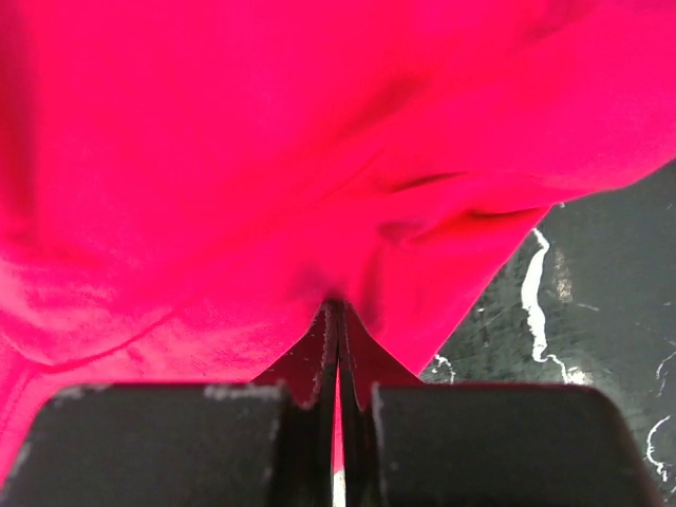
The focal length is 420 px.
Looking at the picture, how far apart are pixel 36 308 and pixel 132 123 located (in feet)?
0.229

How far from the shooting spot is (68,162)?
124 mm

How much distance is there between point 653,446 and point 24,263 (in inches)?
10.14

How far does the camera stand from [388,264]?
13.7cm

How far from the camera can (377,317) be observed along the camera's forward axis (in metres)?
0.142

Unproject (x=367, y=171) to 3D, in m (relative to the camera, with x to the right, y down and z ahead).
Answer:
(0.007, -0.026, 0.125)

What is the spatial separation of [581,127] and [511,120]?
0.069ft

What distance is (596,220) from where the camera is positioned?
0.141m

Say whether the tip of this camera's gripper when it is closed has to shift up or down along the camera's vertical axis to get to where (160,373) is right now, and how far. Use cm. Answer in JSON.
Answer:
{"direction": "down", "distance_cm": 2.3}

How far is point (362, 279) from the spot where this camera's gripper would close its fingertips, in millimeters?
18

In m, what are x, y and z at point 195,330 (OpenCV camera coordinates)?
(-0.051, 0.025, 0.144)

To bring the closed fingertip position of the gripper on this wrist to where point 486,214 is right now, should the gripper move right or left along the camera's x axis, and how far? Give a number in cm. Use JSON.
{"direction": "right", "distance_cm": 4.8}

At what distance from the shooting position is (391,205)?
127 mm

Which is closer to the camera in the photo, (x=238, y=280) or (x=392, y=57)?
(x=392, y=57)

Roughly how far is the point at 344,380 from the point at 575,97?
0.335 ft

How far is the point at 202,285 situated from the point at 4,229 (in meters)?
0.062

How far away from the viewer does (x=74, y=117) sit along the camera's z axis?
119mm

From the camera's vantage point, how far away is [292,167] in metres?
0.125

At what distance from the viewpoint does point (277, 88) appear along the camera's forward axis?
117 millimetres

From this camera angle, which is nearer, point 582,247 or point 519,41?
point 519,41

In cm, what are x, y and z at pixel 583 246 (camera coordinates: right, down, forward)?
(8.5, -0.4, 14.4)

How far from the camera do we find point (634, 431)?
17.9 centimetres

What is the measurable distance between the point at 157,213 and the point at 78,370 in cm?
6.9

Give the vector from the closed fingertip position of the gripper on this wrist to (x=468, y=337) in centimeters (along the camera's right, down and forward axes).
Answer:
(5.0, 1.1, 1.0)
